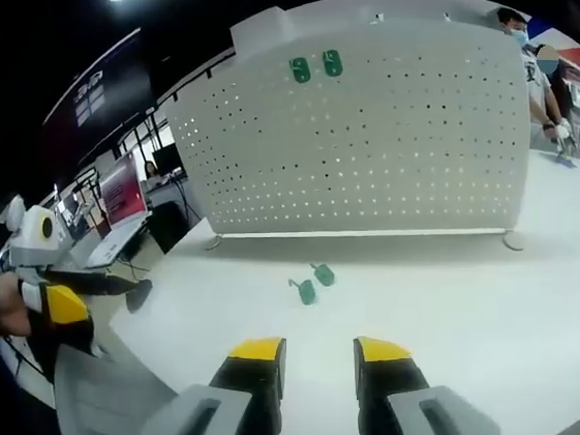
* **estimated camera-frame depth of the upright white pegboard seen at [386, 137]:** 11.7 in
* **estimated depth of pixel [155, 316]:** 14.5 in
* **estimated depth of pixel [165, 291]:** 17.2 in
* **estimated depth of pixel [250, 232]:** 20.7 in
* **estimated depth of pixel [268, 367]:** 2.7 in
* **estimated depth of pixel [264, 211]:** 18.6 in
